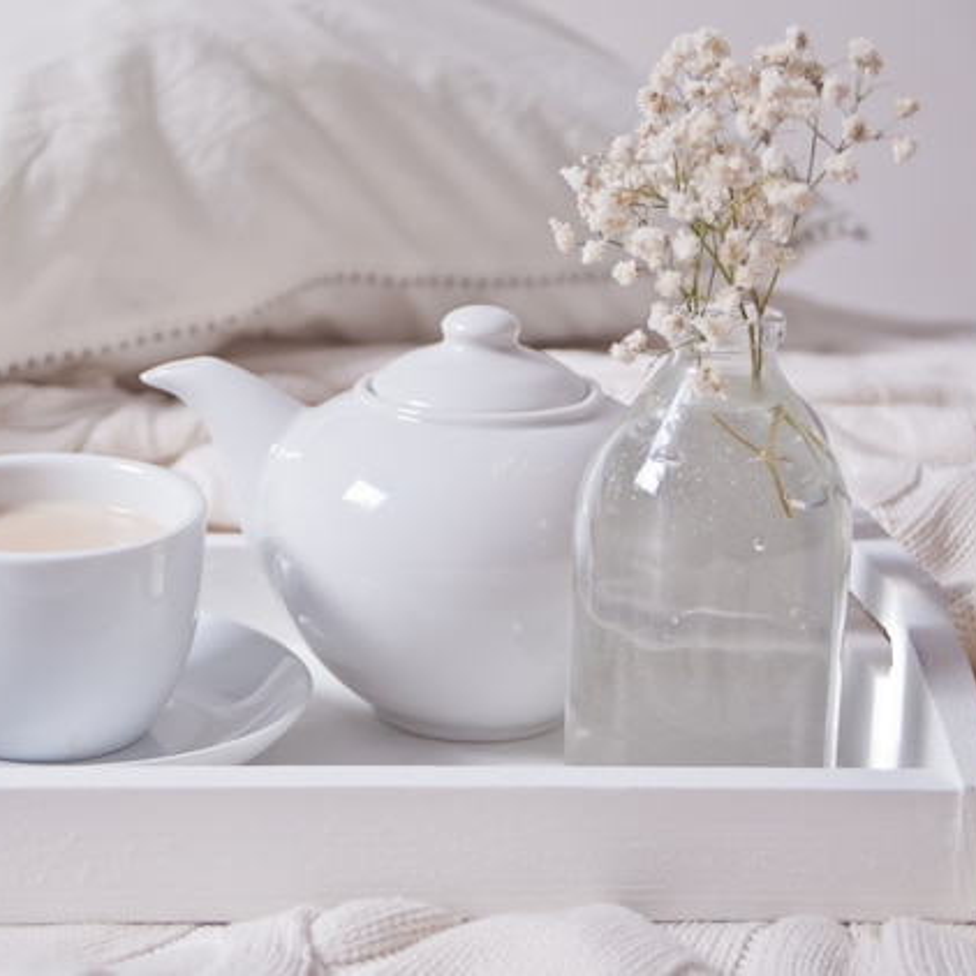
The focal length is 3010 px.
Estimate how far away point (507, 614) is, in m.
0.905
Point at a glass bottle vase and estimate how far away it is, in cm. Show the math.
Pixel: (708, 570)
Endpoints: (690, 764), (736, 320)
Size in the image = √((736 - 690)² + (764 - 320)²) = 446 px
Actual size ≈ 12.8 cm
Depth = focal length × actual size / size in the image = 3010 × 12.8 / 446 = 86.4 cm
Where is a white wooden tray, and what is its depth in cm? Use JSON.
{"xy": [336, 794], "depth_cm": 82.3}
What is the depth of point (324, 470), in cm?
92.9
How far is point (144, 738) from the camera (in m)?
0.913
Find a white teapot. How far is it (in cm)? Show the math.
Pixel: (419, 519)
Endpoints: (211, 357), (549, 727)
Size in the image = √((549 - 211)² + (727 - 357)²) = 501 px
Actual size ≈ 15.3 cm
Depth = focal length × actual size / size in the image = 3010 × 15.3 / 501 = 91.9 cm
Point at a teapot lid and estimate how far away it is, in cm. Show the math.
Pixel: (479, 368)
Endpoints: (371, 378), (588, 385)
Size in the image = √((588 - 371)² + (385 - 378)²) = 217 px
Actual size ≈ 6.7 cm
Depth = focal length × actual size / size in the image = 3010 × 6.7 / 217 = 92.9 cm
